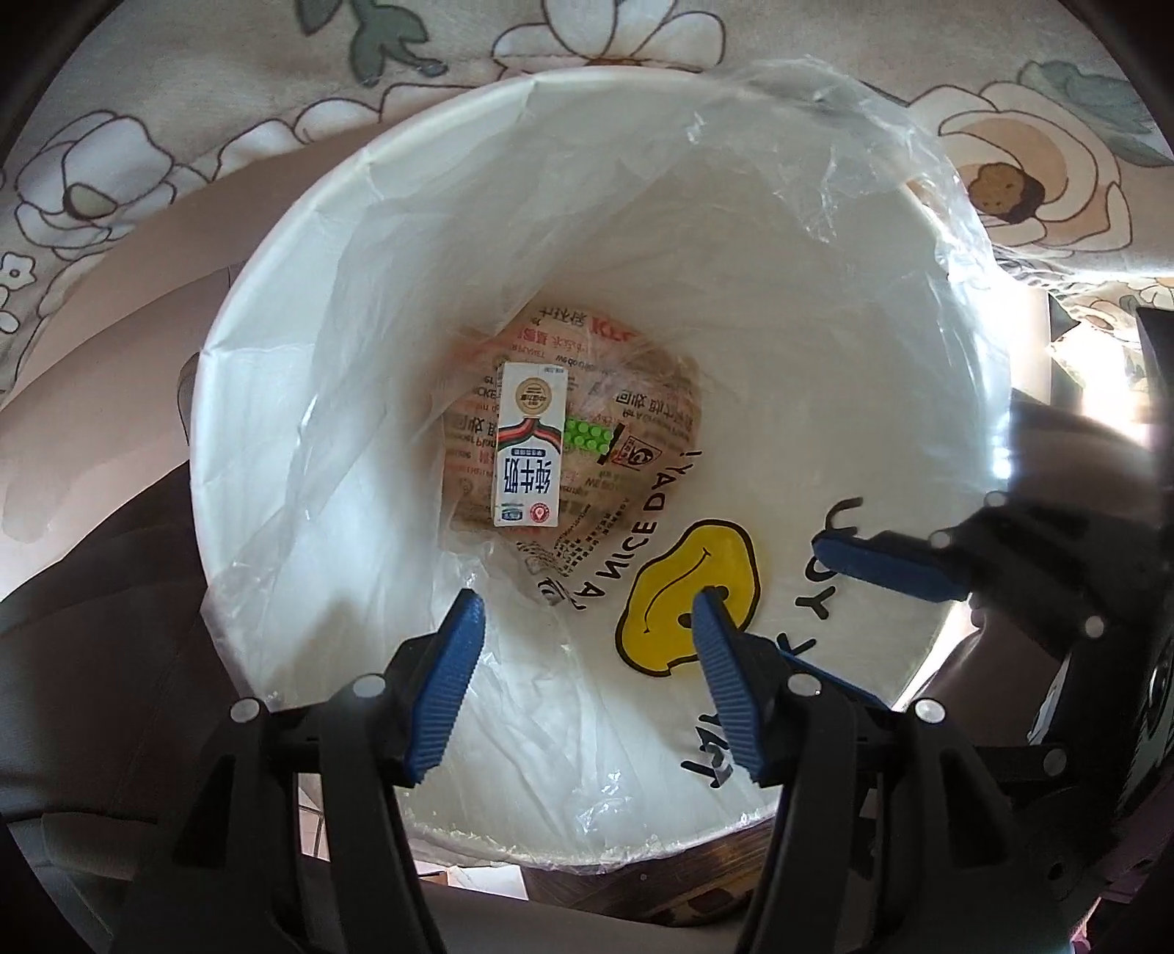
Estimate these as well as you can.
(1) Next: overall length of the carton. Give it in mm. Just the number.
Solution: 119
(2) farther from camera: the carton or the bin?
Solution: carton
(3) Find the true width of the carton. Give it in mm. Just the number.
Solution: 48
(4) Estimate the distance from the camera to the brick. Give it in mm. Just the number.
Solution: 355
